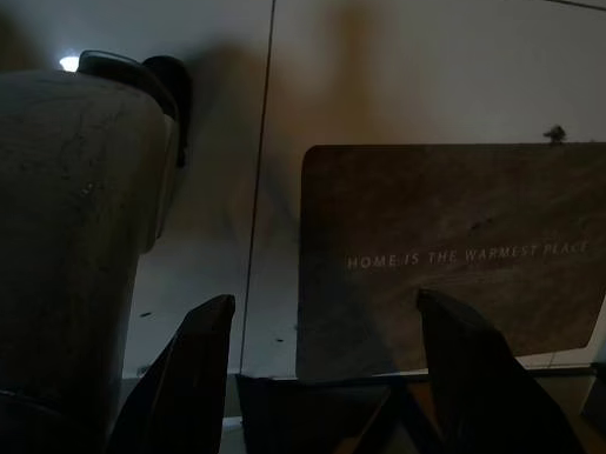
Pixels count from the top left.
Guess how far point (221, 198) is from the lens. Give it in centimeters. approximately 61.7 centimeters
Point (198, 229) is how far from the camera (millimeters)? approximately 625 millimeters
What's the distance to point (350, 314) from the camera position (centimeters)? approximately 70.8 centimeters
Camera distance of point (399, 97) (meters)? approximately 0.617 meters
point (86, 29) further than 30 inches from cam no
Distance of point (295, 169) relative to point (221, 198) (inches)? approximately 4.1 inches
